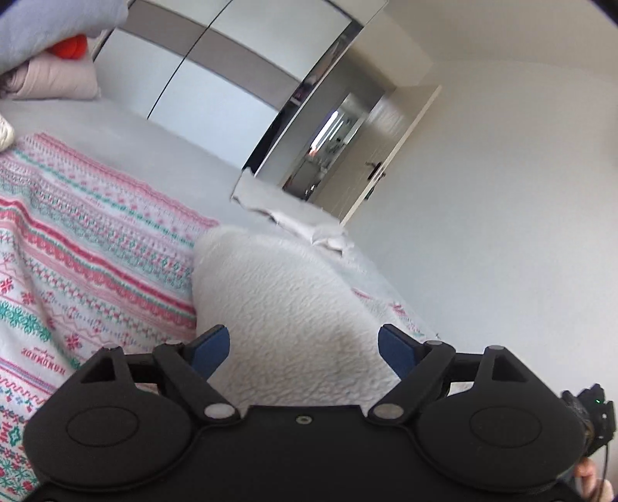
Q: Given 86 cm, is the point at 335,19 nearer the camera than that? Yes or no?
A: no
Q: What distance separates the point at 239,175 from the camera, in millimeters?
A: Around 1135 mm.
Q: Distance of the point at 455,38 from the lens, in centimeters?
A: The camera is 168.9 cm from the point at 455,38.
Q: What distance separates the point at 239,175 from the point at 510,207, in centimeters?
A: ~142.4 cm
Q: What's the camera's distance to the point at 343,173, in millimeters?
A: That's 2571 mm.
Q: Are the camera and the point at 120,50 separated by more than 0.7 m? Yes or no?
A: yes
